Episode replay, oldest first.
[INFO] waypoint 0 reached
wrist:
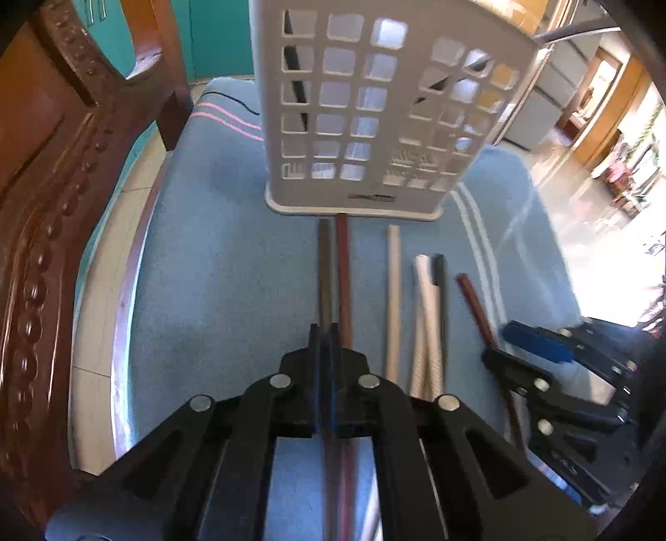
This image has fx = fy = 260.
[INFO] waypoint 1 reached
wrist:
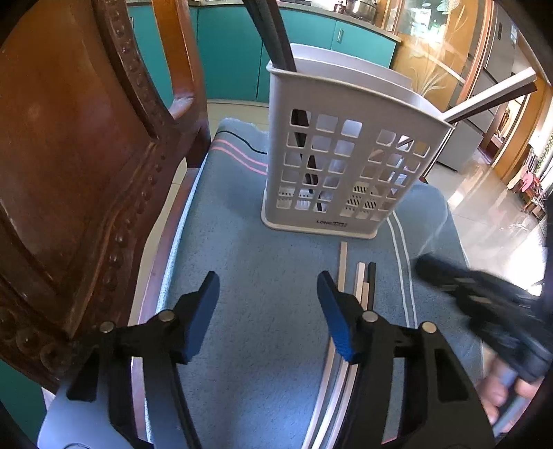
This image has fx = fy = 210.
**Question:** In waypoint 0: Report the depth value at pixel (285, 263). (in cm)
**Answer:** 15.1

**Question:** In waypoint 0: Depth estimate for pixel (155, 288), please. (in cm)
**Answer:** 11.2

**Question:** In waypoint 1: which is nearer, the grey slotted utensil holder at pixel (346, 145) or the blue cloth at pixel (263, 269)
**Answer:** grey slotted utensil holder

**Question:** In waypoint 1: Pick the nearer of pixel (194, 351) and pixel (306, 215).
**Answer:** pixel (194, 351)

